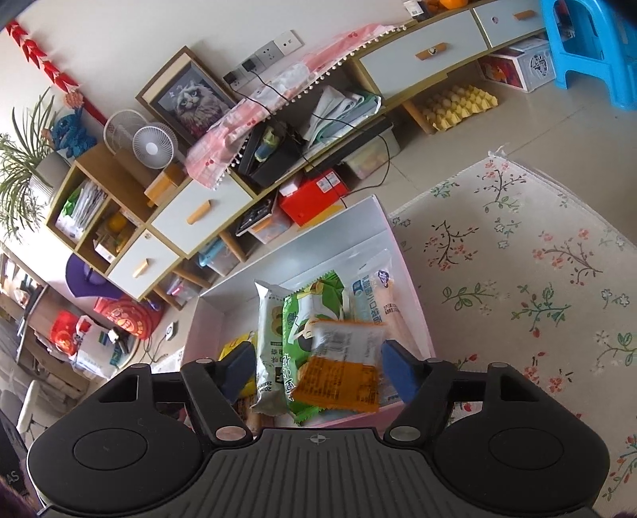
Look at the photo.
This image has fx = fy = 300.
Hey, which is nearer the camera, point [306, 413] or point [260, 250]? Point [306, 413]
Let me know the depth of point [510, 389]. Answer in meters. 0.071 m
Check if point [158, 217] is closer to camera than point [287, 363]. Nope
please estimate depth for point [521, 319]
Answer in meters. 0.166 m
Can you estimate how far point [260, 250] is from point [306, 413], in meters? 1.028 m
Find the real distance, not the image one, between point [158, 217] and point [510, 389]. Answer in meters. 1.126 m
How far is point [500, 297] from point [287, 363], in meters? 0.164 m
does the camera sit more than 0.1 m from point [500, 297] Yep
